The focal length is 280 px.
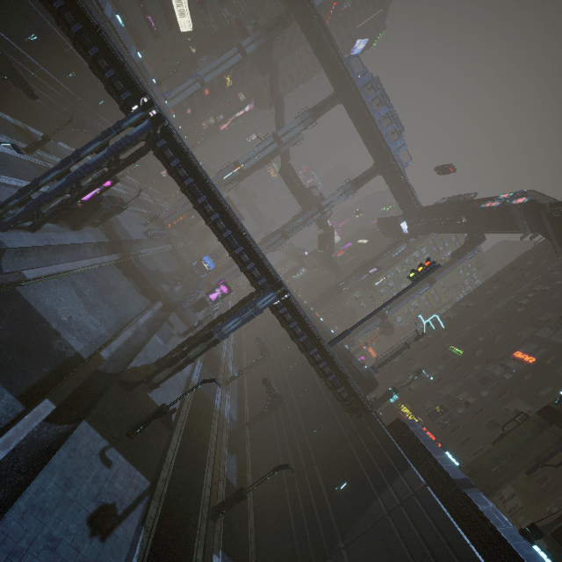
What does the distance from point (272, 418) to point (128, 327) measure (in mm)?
17133

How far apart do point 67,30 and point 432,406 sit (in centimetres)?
4509

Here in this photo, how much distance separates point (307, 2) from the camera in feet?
147

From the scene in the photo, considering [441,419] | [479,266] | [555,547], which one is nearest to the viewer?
[555,547]

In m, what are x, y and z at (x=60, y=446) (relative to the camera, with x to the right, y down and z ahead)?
(-9.61, 7.20, 12.23)

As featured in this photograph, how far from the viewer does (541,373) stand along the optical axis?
28.7 m

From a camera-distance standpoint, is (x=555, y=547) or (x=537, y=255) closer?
(x=555, y=547)

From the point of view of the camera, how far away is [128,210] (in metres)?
42.4

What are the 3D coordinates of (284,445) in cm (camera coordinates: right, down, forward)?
(36, 1485, 2534)

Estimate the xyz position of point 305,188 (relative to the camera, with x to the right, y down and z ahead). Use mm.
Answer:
(5774, -22151, 67188)

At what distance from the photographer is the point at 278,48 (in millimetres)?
71812

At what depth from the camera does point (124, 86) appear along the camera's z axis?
17.1 m

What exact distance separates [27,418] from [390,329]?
48982 millimetres

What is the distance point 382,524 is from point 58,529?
1559 cm

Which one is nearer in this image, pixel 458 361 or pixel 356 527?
pixel 356 527

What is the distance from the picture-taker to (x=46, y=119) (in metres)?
30.9

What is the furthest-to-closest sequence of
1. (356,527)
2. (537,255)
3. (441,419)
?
(537,255) > (441,419) > (356,527)

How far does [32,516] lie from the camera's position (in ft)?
32.1

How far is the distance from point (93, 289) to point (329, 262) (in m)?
55.5

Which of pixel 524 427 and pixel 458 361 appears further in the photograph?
pixel 458 361

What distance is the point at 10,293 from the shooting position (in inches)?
637

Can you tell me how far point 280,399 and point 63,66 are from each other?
39.0 metres

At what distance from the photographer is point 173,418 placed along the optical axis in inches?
795
